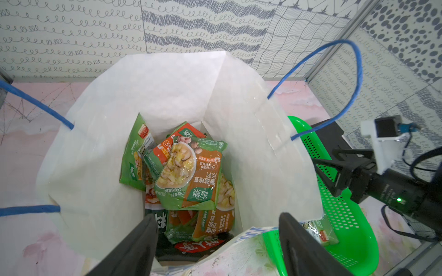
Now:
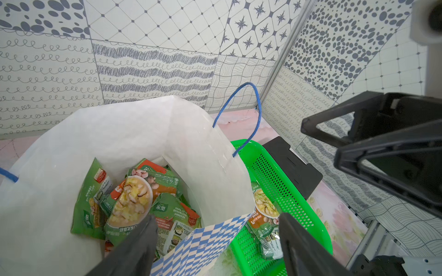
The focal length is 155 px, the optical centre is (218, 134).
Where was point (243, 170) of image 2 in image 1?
[305, 159]
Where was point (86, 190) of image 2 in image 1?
[131, 144]
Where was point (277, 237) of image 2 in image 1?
[310, 227]
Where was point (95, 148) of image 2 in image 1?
[139, 103]
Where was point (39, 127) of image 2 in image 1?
[91, 74]
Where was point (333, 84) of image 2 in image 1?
[434, 59]
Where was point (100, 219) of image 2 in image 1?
[142, 172]
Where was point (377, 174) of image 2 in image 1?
moved
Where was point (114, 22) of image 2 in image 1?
out of view
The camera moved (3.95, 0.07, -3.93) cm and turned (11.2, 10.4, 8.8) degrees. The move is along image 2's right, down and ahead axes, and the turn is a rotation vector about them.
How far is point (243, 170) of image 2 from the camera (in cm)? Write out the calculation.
Same point in image 1: (305, 159)
Lens distortion: small
Corrected for the turn = (305, 159) rotated by (-11.2, -10.4, -8.8) degrees = (279, 177)
Parallax in x = 279 − 243 = 36 px
Pixels from centre = 279 − 218 = 61 px
Depth = (focal length × move right − pixels from centre × move ahead) / parallax = (155 × 3.95 − 61 × (-3.93)) / 36 = (612.25 − (-239.73)) / 36 = 851.98 / 36 = 23.7 cm
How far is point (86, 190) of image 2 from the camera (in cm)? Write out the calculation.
Same point in image 1: (131, 144)
Lens distortion: small
Corrected for the turn = (131, 144) rotated by (-11.2, -10.4, -8.8) degrees = (90, 197)
Parallax in y = 197 − 190 = 7 px, too small to triangulate
Depth ≈ 28.1 cm
